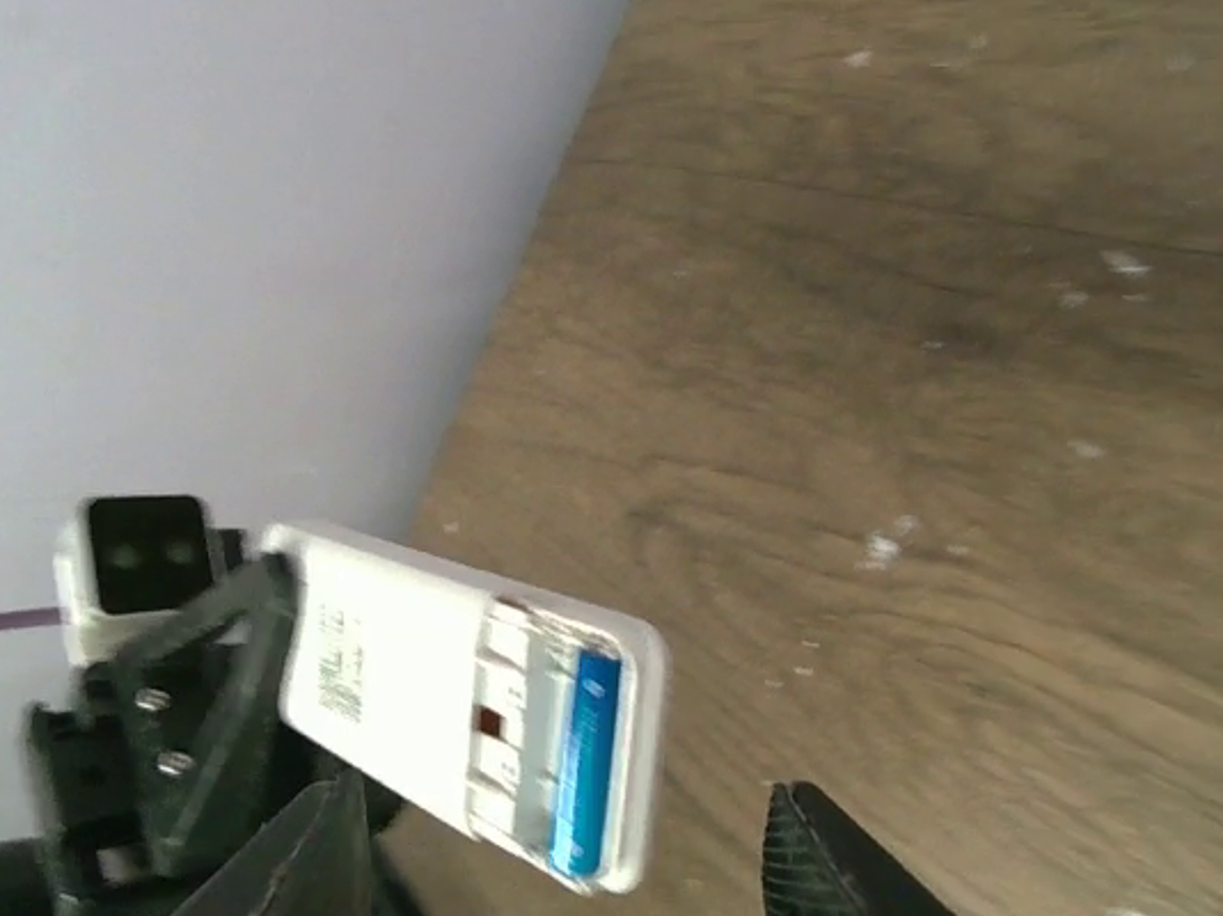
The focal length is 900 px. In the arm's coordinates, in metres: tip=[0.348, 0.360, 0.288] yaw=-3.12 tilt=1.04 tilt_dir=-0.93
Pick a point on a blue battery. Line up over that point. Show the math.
Blue battery: at (587, 754)
Going straight down, the gripper lands at: (1212, 835)
Error right in the picture: about -0.047 m
Error up in the picture: about 0.014 m
Picture right, in the arm's axes = (cos(yaw), sin(yaw)) = (cos(-3.12), sin(-3.12)) = (-1.000, -0.022)
Picture up, in the arm's axes = (-sin(yaw), cos(yaw)) = (0.022, -1.000)
Move = error right * picture right + error up * picture up = -0.047 * (-1.000, -0.022) + 0.014 * (0.022, -1.000) = (0.047, -0.013) m
Goal = tip + move = (0.348, 0.360) + (0.047, -0.013) = (0.395, 0.347) m
Distance to move = sqrt(0.047^2 + (-0.013)^2) = 0.049 m
Lined up already (within 0.02 m)? 0.049 >= 0.02, so no
